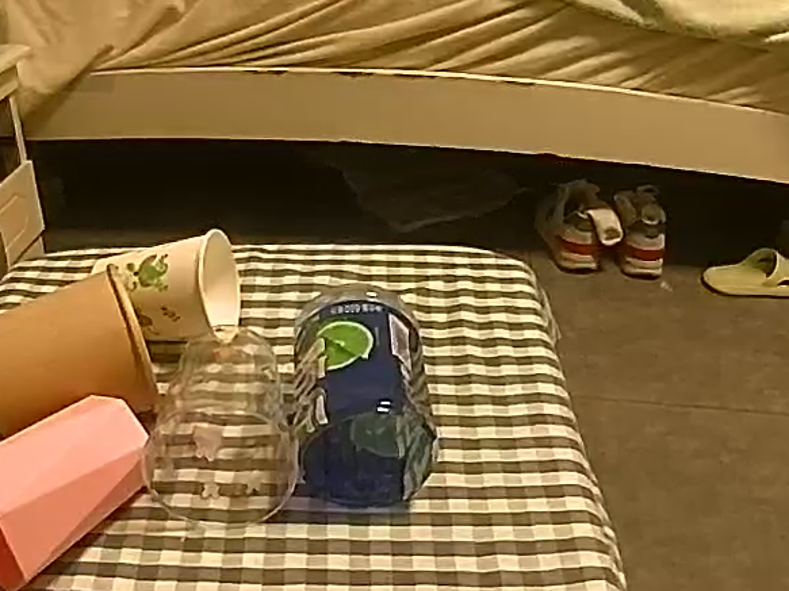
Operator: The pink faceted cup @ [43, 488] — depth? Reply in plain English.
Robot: About 0.355 metres from the camera.
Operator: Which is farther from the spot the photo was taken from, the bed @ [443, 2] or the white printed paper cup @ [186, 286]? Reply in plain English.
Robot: The more distant is the bed.
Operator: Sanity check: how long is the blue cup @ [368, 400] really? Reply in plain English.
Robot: 0.117 metres or so.
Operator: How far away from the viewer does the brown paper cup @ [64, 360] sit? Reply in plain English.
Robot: 0.414 metres or so.
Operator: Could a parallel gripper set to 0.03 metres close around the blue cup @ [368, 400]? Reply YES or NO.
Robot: NO.
